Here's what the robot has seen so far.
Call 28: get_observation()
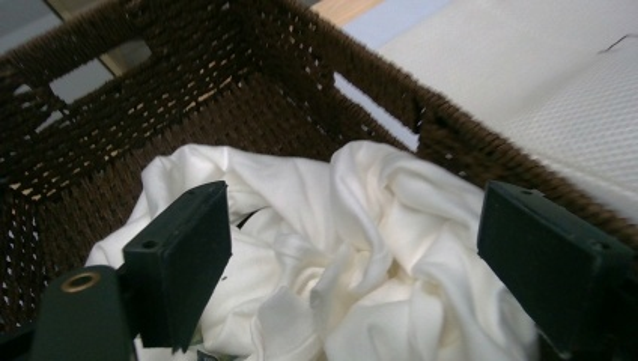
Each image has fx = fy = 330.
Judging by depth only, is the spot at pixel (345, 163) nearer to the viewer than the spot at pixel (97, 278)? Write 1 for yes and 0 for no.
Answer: 0
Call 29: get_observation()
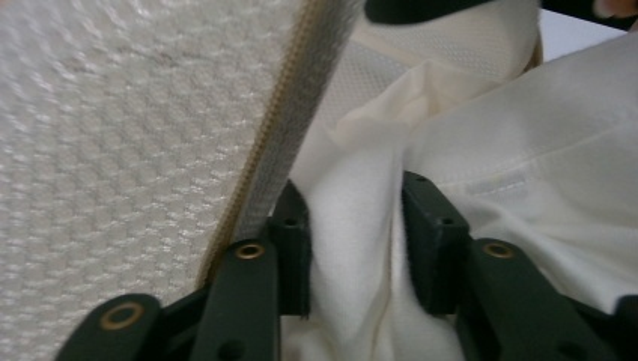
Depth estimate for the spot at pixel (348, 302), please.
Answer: About 77 mm
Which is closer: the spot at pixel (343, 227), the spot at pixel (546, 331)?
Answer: The spot at pixel (546, 331)
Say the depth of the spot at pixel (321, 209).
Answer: About 82 mm
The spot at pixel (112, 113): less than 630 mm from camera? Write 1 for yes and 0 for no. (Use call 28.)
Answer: 1
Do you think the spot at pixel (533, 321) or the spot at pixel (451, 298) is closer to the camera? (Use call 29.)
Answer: The spot at pixel (533, 321)
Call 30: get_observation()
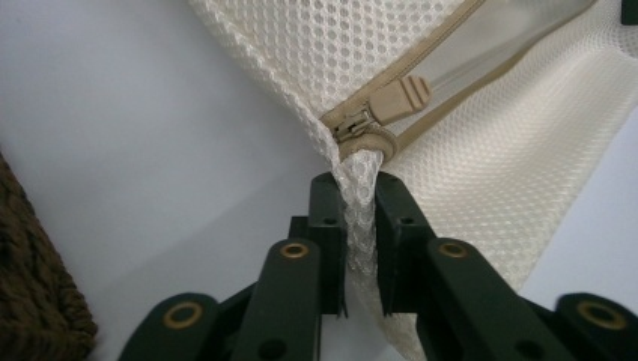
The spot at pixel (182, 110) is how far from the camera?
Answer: About 138 mm
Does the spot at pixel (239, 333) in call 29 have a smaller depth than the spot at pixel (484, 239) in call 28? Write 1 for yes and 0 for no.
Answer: 1
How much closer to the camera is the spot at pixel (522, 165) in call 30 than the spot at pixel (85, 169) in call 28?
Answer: 158 mm
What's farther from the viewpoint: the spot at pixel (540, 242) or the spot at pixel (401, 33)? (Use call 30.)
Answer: The spot at pixel (540, 242)
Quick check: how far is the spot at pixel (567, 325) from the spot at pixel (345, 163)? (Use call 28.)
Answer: About 139 mm
